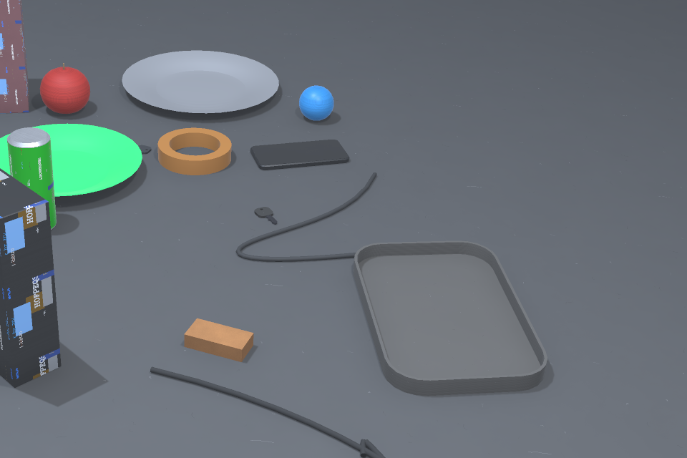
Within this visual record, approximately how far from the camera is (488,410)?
1214 millimetres

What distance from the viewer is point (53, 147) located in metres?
1.657

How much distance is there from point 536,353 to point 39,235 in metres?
0.578

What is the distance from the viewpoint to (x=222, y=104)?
183.3cm

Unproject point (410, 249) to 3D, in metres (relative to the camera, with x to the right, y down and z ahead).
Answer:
(0.088, 0.027, 1.468)

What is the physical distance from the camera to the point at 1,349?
118.0 centimetres

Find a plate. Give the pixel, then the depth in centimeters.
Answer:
(85, 157), 164.1 centimeters

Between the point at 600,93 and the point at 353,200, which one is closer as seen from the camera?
the point at 353,200

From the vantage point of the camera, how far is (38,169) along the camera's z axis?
140.7cm

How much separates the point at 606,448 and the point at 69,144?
0.919m

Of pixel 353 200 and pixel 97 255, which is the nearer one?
pixel 97 255

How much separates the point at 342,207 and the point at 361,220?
0.118 ft

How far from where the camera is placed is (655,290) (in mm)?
1445

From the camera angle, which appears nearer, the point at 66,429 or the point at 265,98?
the point at 66,429

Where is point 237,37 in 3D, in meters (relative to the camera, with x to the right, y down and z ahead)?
(-0.201, -0.363, 2.106)

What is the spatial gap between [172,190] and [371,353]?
451mm

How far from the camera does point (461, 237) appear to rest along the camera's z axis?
1.528 m

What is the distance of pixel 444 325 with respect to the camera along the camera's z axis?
1341 mm

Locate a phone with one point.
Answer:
(299,154)
